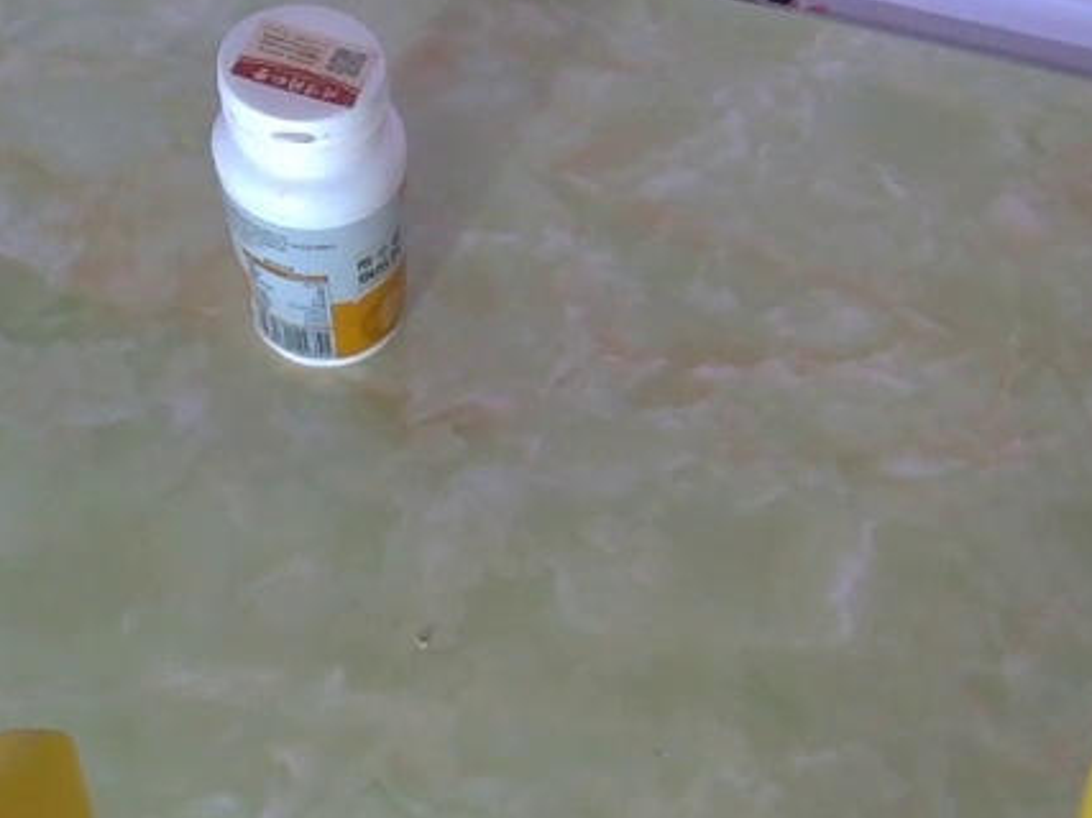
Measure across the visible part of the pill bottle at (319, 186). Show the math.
Physical size ≈ 4.6 cm
Edge pixels: (221, 186), (402, 186)
Apparent size = 402 - 221 = 181 px
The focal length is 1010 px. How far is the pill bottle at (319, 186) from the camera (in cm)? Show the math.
Distance = focal length × physical size / apparent size = 1010 × 4.6 / 181 = 25.7 cm
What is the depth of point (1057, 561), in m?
0.325
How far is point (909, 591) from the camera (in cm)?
31.3
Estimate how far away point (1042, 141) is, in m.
0.414
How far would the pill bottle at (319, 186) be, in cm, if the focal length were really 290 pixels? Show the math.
Distance = focal length × physical size / apparent size = 290 × 4.6 / 181 = 7.4 cm
